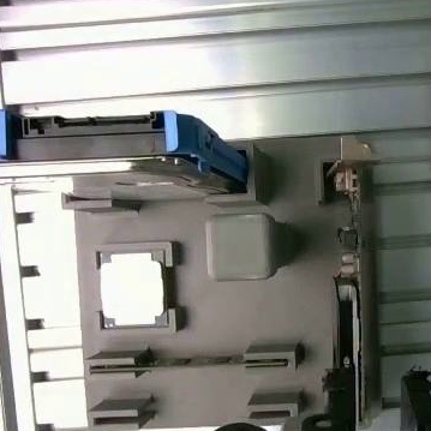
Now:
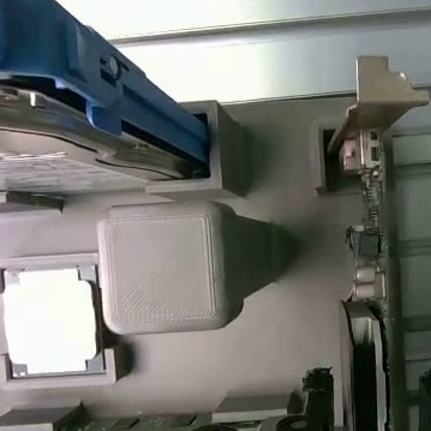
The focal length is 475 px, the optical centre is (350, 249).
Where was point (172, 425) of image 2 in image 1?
[215, 362]
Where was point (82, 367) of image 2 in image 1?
[152, 322]
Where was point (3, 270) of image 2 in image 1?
[99, 253]
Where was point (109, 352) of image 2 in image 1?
[172, 311]
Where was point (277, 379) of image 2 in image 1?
[287, 334]
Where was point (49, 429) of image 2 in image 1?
[131, 362]
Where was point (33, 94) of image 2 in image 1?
[178, 159]
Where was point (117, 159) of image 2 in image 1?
[198, 184]
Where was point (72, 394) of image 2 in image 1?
[143, 341]
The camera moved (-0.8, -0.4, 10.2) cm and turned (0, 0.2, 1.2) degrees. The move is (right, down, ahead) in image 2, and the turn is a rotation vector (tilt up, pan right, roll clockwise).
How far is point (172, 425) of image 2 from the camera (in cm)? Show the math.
In image 1: (215, 362)
Lens distortion: small
Corrected for the turn = (215, 362) rotated by (0, -0.2, -1.2) degrees = (216, 365)
Parallax in y = 365 - 425 = -60 px
Pixels from centre = 365 - 249 = 116 px
Depth = (focal length · move down - pixels from centre · move ahead) / parallax = (475 · (-0.4) - 116 · 10.2) / (-60) = (-190 - 1183.2) / (-60) = -1373.2 / (-60) = 22.9 cm
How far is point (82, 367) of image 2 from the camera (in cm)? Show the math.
In image 1: (152, 322)
Lens distortion: small
Corrected for the turn = (152, 322) rotated by (0, -0.2, -1.2) degrees = (152, 326)
Parallax in x = 152 - 82 = 70 px
Pixels from centre = 152 - 350 = -198 px
Depth = (focal length · move right - pixels from centre · move ahead) / parallax = (475 · (-0.8) - (-198) · 10.2) / 70 = (-380 - (-2019.6)) / 70 = 1639.6 / 70 = 23.4 cm
